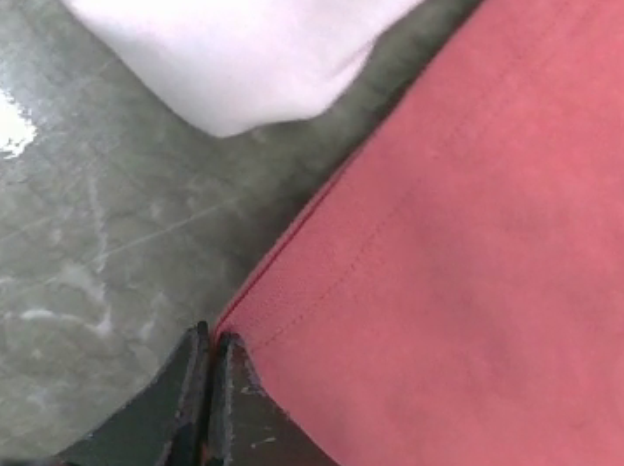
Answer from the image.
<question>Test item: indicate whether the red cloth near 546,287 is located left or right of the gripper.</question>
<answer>That's right.</answer>
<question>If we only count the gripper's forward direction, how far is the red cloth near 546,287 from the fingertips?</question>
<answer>Close to 0.049 meters.</answer>
